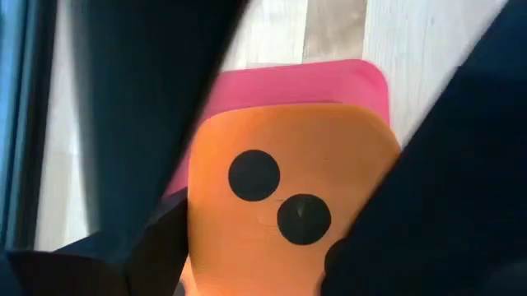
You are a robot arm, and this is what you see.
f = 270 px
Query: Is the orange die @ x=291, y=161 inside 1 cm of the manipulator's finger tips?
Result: nope
